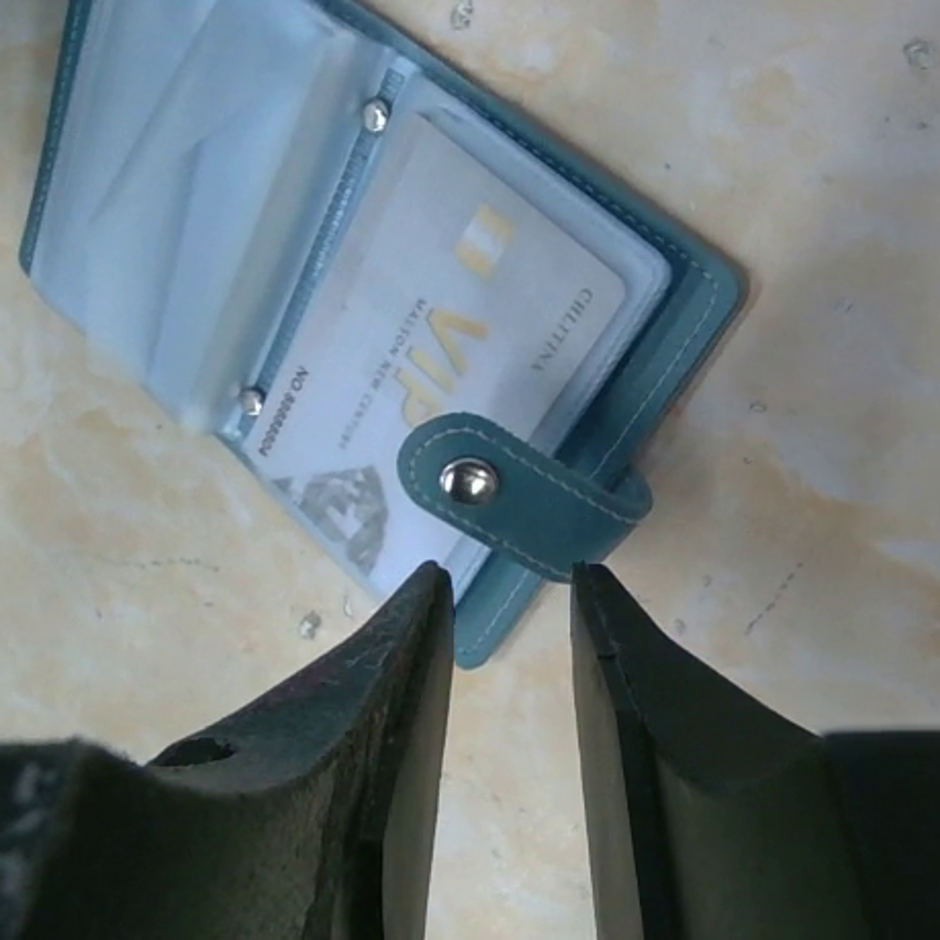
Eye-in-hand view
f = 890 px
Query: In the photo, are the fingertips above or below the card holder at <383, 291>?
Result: below
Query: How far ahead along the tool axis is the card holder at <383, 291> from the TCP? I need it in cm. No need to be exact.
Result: 5
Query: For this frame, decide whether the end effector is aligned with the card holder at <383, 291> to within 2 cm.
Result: no
